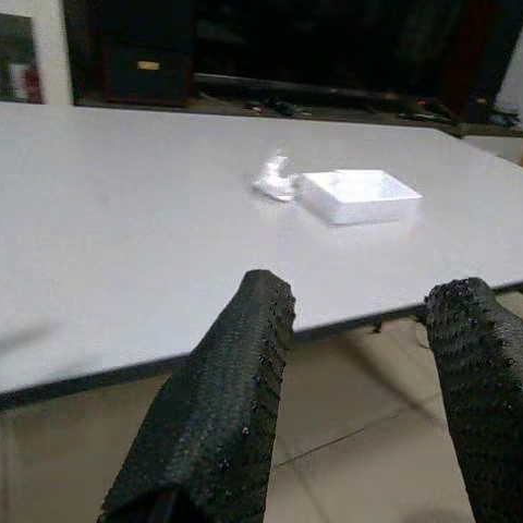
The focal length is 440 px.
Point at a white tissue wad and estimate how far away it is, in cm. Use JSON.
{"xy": [359, 204], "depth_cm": 54.2}
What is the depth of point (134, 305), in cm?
34.2
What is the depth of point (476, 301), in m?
0.088
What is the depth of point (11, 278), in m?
0.342
